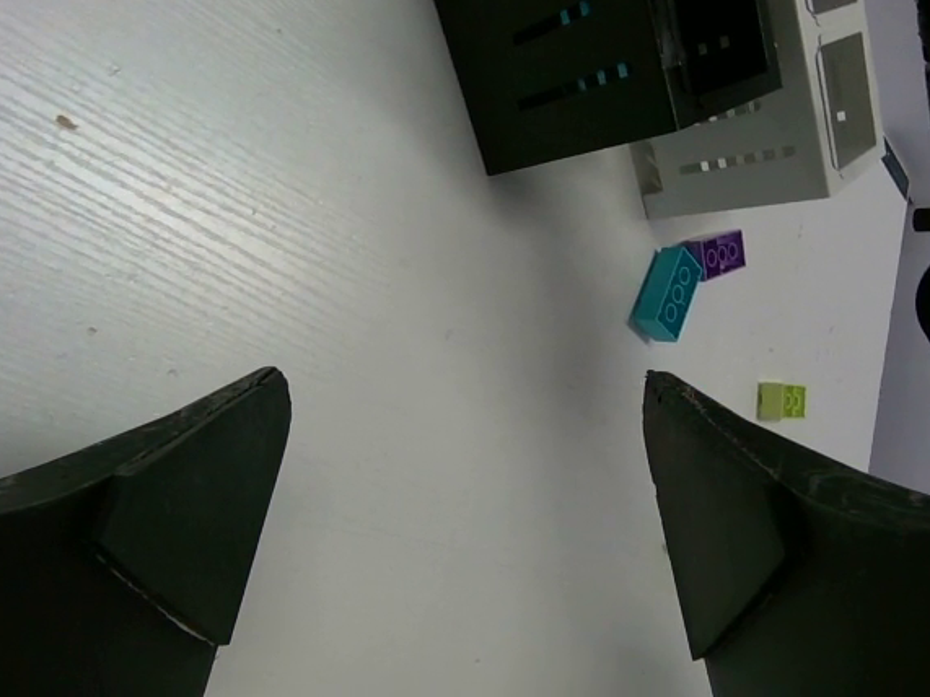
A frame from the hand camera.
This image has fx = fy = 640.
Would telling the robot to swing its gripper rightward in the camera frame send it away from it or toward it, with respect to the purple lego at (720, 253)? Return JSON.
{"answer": "toward it"}
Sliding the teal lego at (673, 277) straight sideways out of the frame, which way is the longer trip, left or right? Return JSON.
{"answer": "left"}
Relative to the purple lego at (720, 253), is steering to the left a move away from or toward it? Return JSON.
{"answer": "away from"}
